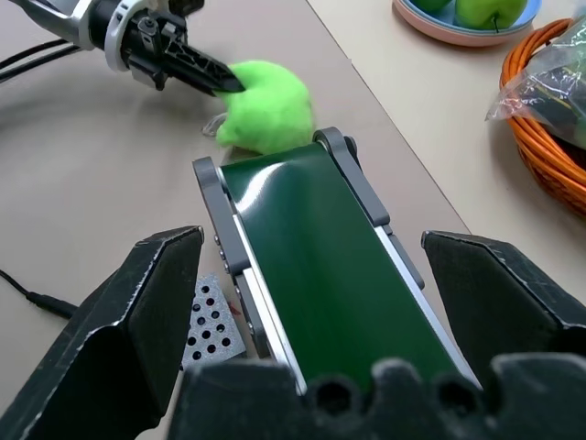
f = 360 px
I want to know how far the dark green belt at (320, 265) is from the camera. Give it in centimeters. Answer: Its depth is about 21.5 centimeters.
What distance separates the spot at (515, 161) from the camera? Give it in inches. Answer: 13.9 inches.
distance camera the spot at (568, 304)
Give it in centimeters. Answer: 6.0 centimeters or so.
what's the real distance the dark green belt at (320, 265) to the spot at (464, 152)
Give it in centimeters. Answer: Somewhere around 23.0 centimeters.
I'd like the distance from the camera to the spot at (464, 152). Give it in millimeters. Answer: Maybe 357 millimeters.
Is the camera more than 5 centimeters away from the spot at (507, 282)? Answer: yep
